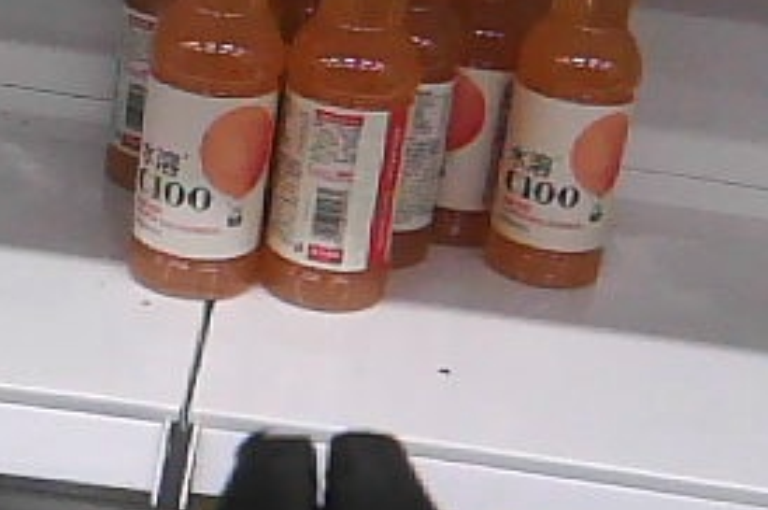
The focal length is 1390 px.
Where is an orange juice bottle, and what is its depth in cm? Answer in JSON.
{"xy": [354, 63], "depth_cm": 63.8}
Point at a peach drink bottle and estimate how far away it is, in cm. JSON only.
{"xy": [217, 49], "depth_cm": 63.0}
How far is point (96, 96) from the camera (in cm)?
87.4
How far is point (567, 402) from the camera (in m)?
0.62
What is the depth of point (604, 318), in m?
0.71
